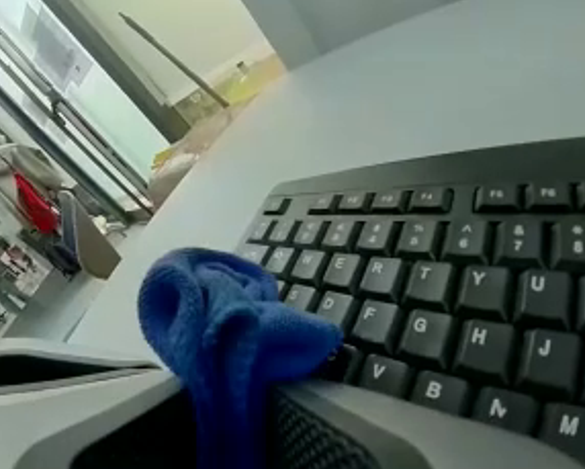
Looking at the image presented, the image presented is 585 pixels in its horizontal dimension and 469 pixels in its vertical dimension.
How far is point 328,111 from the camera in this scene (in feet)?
1.064

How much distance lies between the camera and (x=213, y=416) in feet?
0.290

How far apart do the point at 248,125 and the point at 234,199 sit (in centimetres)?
19.8

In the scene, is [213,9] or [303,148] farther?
[213,9]

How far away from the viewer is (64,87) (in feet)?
4.828

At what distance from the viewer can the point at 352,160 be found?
0.770 ft

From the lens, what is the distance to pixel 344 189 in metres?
0.174

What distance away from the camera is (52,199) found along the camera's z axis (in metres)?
2.204

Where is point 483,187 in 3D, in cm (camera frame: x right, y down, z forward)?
(8.0, -1.8, 12.2)

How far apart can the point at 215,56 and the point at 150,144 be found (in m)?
0.818

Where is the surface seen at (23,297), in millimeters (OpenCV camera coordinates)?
(-3694, 965, 3288)

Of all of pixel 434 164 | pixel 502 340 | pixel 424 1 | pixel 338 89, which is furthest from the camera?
pixel 424 1

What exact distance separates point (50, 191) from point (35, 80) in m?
1.088

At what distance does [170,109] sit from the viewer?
1.363m

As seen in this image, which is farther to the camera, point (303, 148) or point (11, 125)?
point (11, 125)

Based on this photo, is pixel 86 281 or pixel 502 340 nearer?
pixel 502 340

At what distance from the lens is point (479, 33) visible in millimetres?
264

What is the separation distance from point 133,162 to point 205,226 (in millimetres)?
1957

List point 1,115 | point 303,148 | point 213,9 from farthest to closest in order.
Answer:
point 1,115
point 213,9
point 303,148

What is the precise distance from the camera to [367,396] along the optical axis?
8.6cm

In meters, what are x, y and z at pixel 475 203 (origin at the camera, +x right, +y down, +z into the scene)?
(0.075, -0.012, 0.121)

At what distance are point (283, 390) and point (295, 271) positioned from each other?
0.068 meters

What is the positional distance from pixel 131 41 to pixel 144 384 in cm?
151.8
